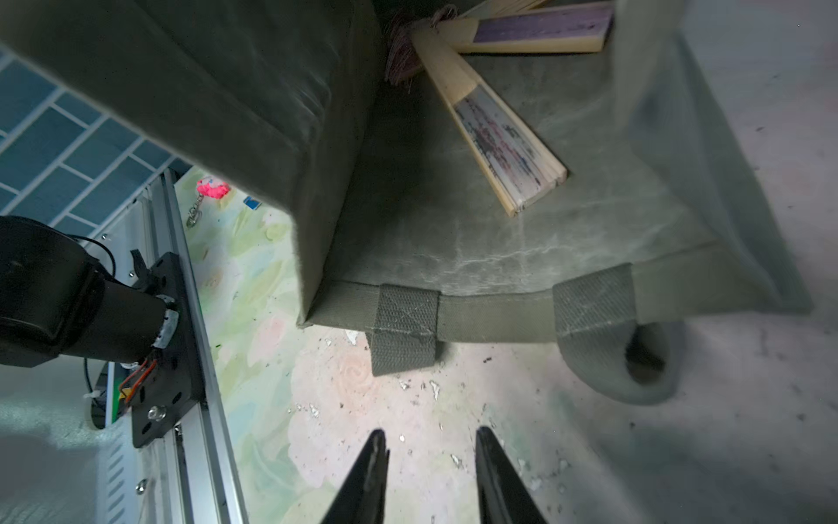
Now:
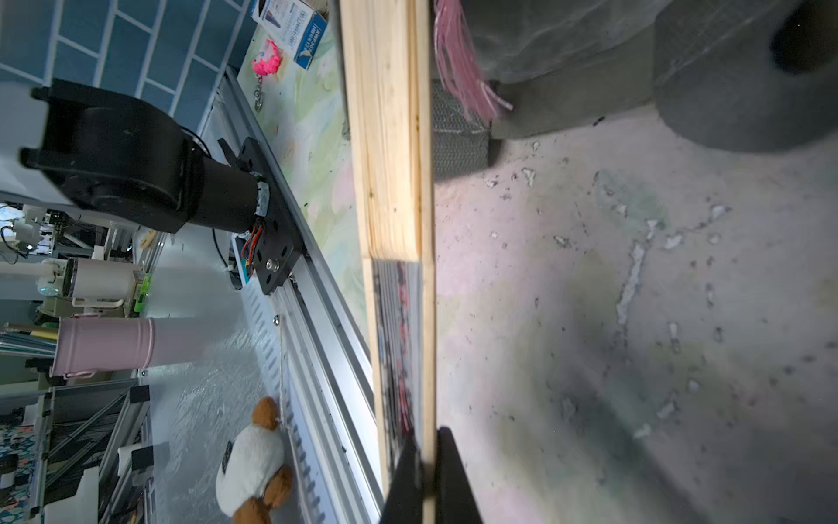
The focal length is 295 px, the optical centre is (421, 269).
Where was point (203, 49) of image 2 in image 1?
[143, 151]
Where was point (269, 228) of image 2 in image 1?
[165, 364]
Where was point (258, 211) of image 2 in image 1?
[157, 343]
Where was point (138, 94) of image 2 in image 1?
[42, 176]
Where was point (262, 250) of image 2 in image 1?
[147, 388]
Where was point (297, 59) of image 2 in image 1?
[246, 201]
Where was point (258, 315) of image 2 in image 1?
[115, 472]
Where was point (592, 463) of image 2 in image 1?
out of view
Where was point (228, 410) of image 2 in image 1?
out of view
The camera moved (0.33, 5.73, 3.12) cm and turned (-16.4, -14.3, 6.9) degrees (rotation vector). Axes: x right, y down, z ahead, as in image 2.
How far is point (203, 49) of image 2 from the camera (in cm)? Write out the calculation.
Match in image 1: (143, 151)
Lens distortion: small, but non-square pixels can throw off triangulation
Depth by eye ≈ 44.3 cm
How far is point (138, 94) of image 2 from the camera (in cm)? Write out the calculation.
Match in image 1: (42, 176)
Lens distortion: small, but non-square pixels can throw off triangulation
Depth by eye ≈ 43.9 cm
